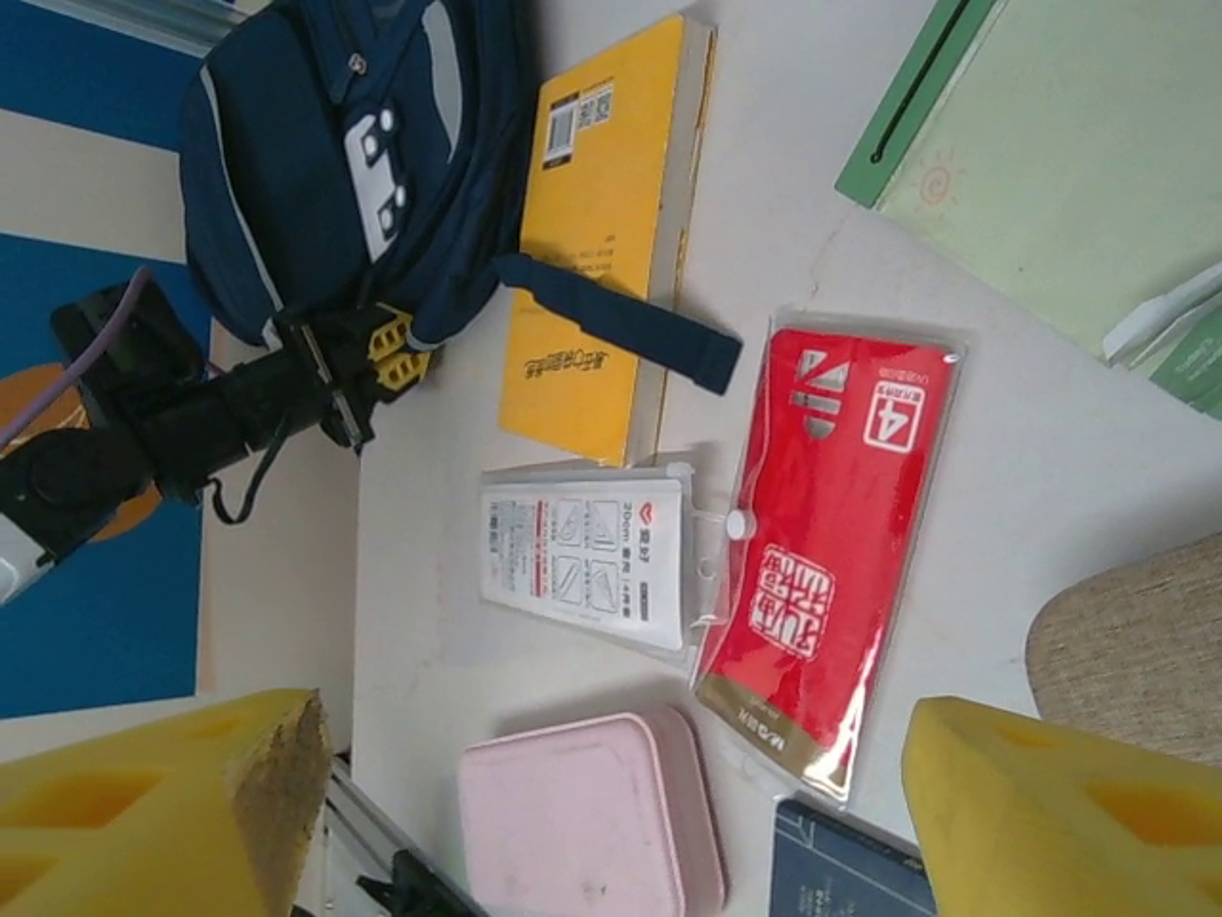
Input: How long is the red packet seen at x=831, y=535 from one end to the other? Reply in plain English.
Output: It's 16.3cm long.
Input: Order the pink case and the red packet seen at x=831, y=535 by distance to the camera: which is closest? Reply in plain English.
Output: The red packet is closest.
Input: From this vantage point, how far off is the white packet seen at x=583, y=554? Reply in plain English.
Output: Approximately 39.8cm.
